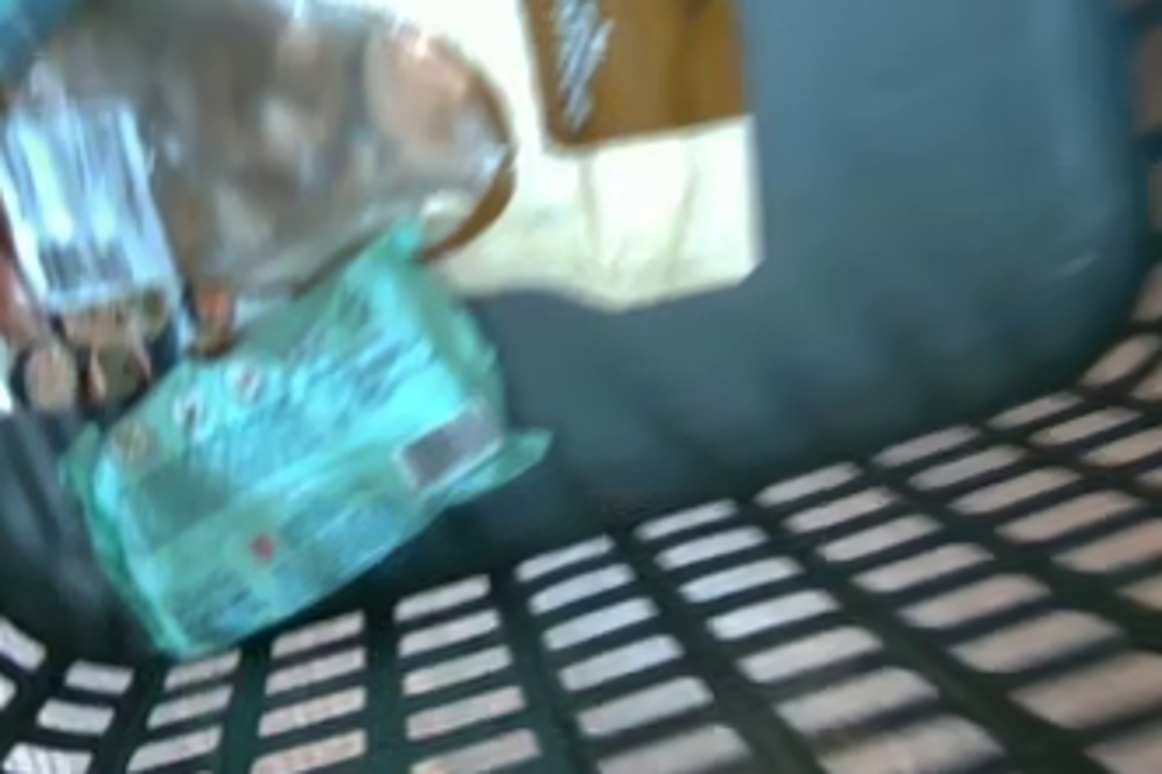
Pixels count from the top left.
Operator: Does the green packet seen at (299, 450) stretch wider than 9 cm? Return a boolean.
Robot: False
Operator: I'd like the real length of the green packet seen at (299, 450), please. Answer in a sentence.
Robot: The estimate for the length of the green packet seen at (299, 450) is 12.3 cm.
